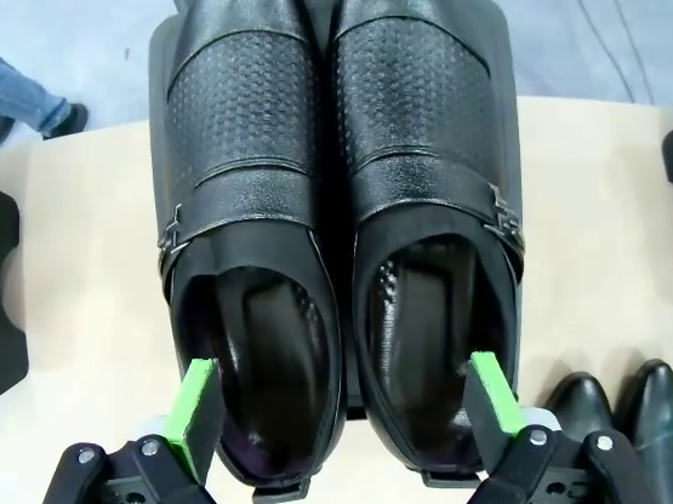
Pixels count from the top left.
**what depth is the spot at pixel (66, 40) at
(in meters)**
Approximately 1.277 meters

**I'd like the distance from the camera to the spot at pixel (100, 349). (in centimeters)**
Approximately 32.6 centimeters

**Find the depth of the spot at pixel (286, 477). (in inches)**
Approximately 6.5 inches

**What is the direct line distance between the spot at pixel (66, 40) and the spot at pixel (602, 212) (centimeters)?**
Approximately 172.4 centimeters

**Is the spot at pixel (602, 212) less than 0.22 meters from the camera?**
Nope

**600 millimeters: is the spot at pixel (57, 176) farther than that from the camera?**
Nope

